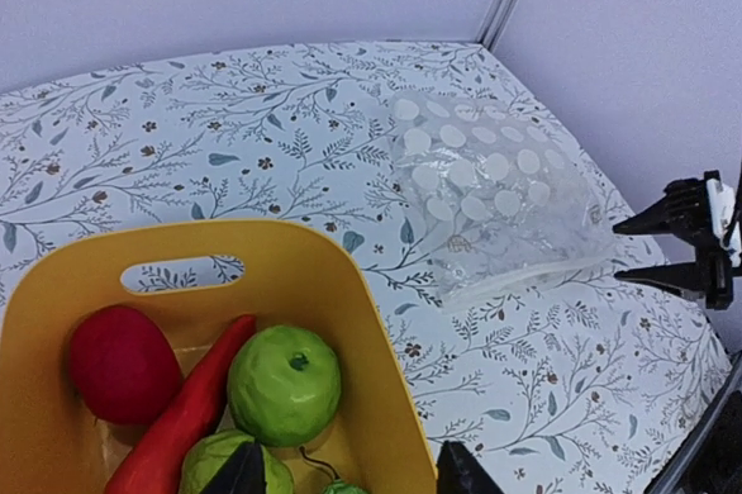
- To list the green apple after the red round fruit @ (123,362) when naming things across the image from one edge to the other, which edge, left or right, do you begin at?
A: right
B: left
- B
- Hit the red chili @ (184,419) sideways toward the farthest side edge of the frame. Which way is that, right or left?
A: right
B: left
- A
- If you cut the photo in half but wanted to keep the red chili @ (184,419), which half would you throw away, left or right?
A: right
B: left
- A
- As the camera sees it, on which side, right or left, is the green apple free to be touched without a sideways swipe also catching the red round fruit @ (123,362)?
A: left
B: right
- B
